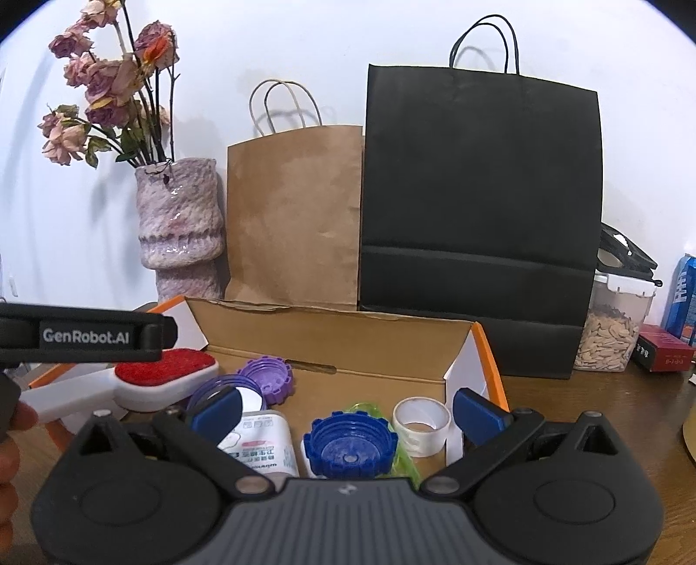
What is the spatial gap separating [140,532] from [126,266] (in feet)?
2.338

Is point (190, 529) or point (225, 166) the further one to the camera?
point (225, 166)

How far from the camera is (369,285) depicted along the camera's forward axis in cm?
33.8

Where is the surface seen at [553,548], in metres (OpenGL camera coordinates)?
(0.032, -0.037, -0.033)

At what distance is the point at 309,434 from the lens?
186 mm

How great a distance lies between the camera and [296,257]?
384mm

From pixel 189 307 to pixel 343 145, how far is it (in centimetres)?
26.6

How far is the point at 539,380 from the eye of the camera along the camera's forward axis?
1.018 feet

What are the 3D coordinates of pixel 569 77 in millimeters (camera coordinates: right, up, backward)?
(303, 326, -274)

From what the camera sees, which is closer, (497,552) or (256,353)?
(497,552)

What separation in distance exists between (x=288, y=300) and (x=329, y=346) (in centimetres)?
10.2

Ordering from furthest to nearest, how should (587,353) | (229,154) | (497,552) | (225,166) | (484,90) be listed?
(225,166) → (229,154) → (587,353) → (484,90) → (497,552)

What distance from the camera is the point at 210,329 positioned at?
362 millimetres

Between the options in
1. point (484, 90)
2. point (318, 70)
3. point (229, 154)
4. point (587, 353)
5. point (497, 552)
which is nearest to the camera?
point (497, 552)

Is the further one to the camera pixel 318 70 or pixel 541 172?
pixel 318 70

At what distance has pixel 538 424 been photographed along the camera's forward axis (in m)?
0.077

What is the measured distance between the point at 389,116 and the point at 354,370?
0.868 feet

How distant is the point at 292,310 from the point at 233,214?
0.652ft

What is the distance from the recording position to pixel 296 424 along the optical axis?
0.261 meters

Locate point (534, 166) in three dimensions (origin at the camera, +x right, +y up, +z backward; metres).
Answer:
(0.180, 0.143, -0.252)

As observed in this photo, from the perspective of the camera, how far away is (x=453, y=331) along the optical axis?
0.958 ft

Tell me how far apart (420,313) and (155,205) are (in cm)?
35.9

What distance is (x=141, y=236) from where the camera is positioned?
1.223 ft
